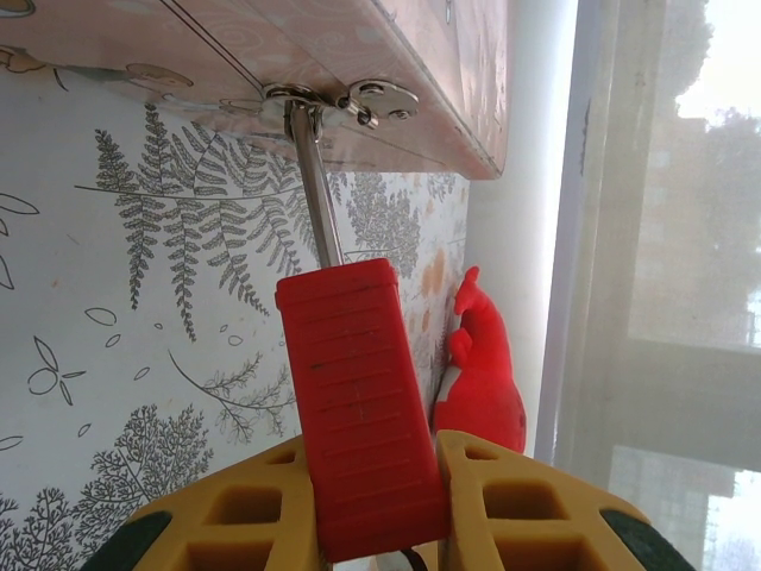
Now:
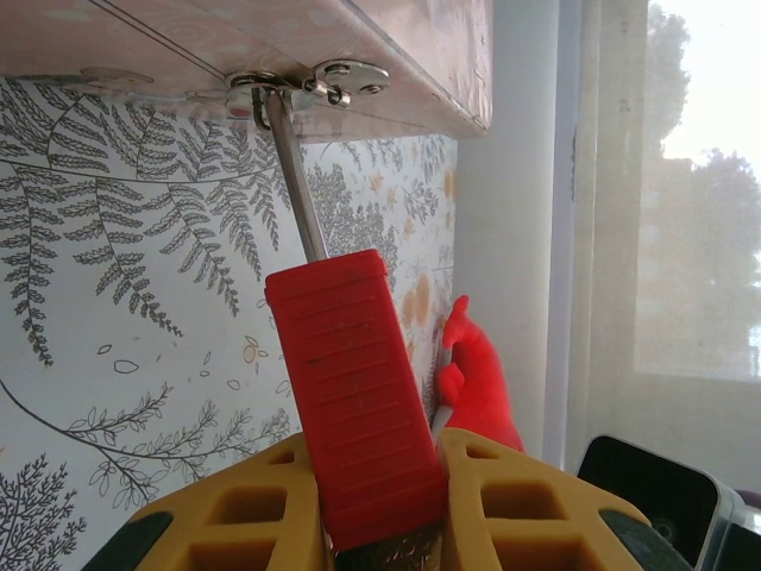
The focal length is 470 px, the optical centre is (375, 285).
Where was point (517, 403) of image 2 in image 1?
[518, 364]
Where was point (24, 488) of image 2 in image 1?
[182, 426]
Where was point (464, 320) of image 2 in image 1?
[474, 289]
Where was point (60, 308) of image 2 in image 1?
[200, 300]
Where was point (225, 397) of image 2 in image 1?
hidden
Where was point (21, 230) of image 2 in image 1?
[179, 246]
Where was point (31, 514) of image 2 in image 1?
[185, 444]
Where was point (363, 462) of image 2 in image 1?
on the gripper
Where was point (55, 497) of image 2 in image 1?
[197, 433]
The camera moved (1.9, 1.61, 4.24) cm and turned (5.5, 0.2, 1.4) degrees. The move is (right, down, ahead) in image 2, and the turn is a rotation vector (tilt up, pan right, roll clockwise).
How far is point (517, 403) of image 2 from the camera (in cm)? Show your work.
In image 1: (518, 364)
Lens distortion: small
Without the rotation = (518, 364) rotated by (-5.5, -0.2, -1.4) degrees = (522, 408)
Parallax in x = 522 - 517 = 5 px, too small to triangulate
Depth by eye ≈ 60.6 cm
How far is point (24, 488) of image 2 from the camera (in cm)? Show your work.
In image 1: (182, 426)
Lens distortion: small
Without the rotation = (182, 426) rotated by (-5.5, -0.2, -1.4) degrees = (177, 482)
Parallax in x = 177 - 24 = 153 px
Pixels from centre = 177 - 375 = -198 px
Depth = (focal length × move right - pixels from centre × move ahead) / parallax = (470 × 1.9 - (-198) × 4.24) / 153 = (893 - (-839.52)) / 153 = 1732.52 / 153 = 11.3 cm
